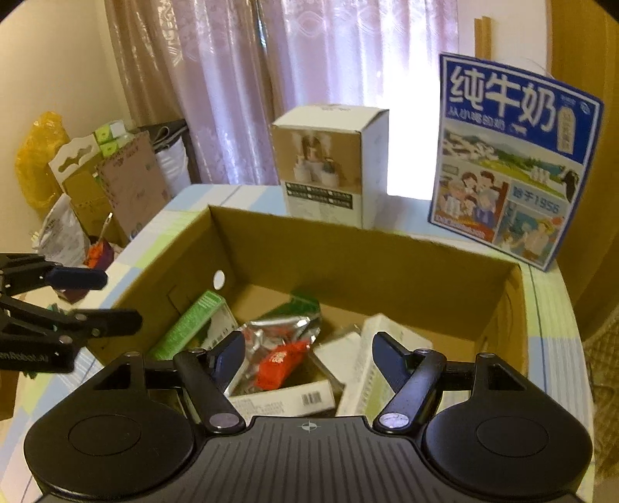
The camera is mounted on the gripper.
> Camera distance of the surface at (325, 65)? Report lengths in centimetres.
About 99.2 cm.
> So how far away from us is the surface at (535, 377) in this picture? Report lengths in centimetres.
About 24.0 cm.
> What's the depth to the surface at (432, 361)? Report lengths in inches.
About 3.3 in.
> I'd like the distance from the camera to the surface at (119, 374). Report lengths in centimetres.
About 7.0 cm.
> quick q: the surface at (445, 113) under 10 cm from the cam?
No.
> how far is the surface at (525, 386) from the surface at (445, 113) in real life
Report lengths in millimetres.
About 371 mm.
